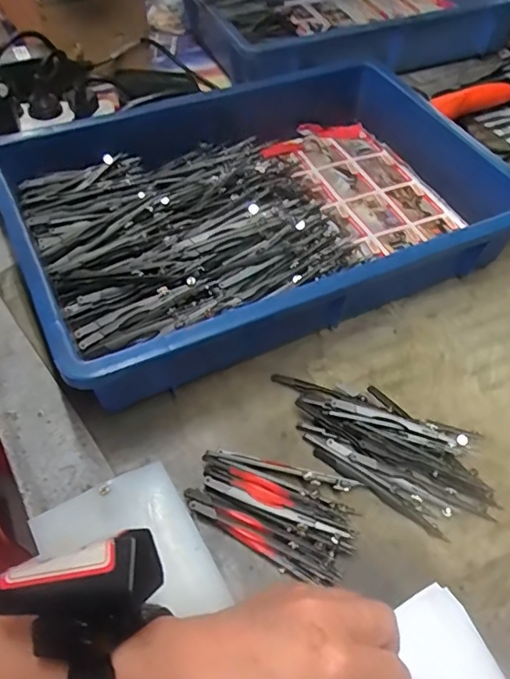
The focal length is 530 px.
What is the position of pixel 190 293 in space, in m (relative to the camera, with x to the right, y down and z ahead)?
(-0.049, -0.035, 0.406)

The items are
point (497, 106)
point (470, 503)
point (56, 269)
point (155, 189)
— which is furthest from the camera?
point (497, 106)

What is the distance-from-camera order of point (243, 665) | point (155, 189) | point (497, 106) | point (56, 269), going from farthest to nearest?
point (497, 106) > point (155, 189) > point (56, 269) > point (243, 665)

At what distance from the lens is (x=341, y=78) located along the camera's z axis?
612 millimetres

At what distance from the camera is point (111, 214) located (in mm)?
457

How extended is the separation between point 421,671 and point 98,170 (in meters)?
0.460

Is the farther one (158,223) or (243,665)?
(158,223)

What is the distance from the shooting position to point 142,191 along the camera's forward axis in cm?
46.8

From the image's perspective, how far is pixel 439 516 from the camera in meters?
0.369

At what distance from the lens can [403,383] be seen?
437 mm

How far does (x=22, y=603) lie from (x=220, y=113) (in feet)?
1.654

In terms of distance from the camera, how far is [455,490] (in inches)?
14.72

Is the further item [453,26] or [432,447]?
[453,26]

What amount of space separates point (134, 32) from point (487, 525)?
671mm

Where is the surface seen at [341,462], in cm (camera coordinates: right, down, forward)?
(6.3, 9.0, 38.4)

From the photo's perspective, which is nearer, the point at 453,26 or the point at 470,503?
the point at 470,503

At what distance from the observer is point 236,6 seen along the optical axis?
2.419 ft

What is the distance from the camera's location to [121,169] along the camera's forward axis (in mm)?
496

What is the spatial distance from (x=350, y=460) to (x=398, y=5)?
2.665 feet

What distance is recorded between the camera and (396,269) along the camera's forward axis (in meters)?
0.418

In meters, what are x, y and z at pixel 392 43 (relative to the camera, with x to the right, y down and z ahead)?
(0.172, -0.370, 0.674)

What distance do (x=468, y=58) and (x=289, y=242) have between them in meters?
0.511

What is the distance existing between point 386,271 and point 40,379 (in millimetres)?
285
